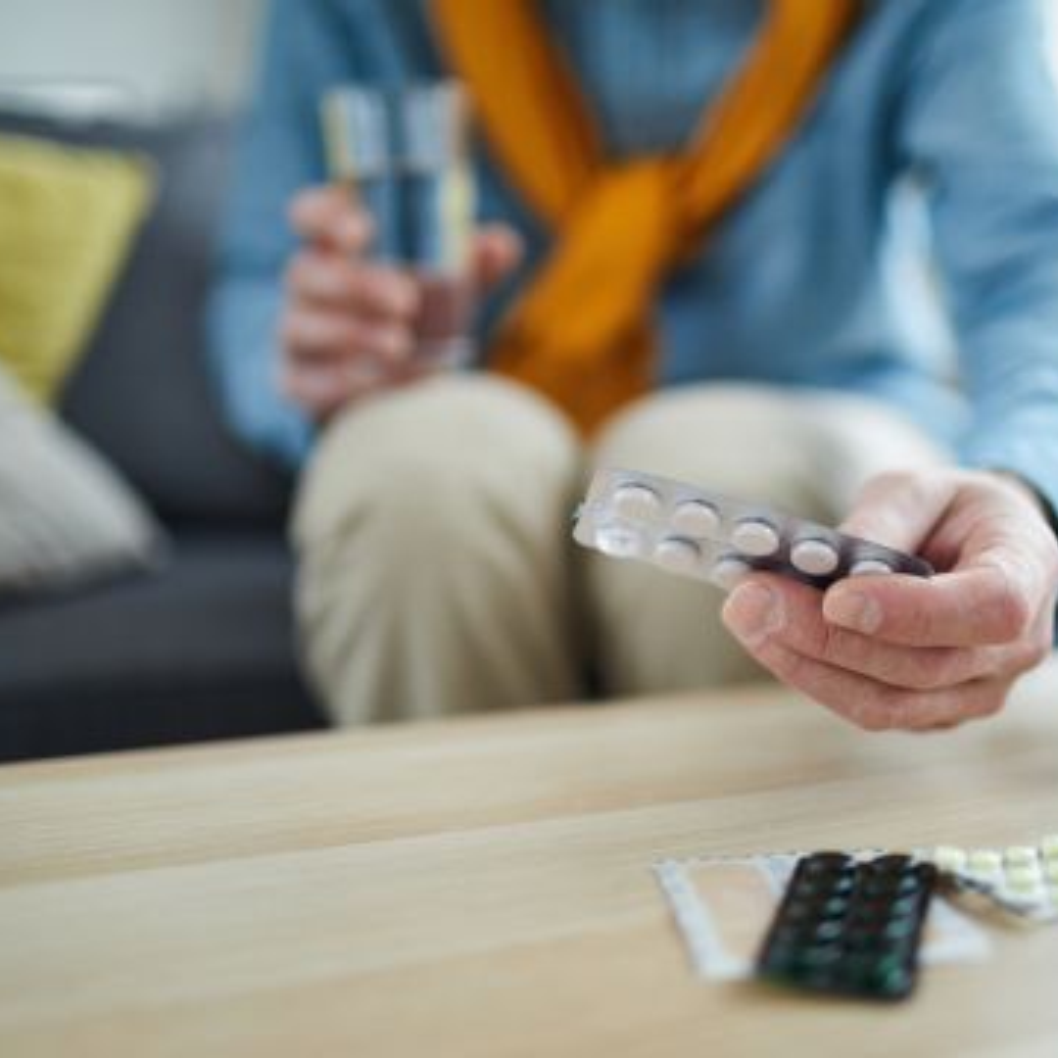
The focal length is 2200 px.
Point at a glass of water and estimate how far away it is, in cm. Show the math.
Position in the image: (412, 198)
Edges: (380, 89), (462, 362)
Span in pixels = √((462 - 380)² + (362 - 89)²) = 285 px
Physical span ≈ 13.6 cm
Depth = focal length · physical span / span in pixels = 2200 · 13.6 / 285 = 105.0 cm
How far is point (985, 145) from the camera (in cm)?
110.7
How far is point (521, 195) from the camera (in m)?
1.33
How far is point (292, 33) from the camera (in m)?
1.36
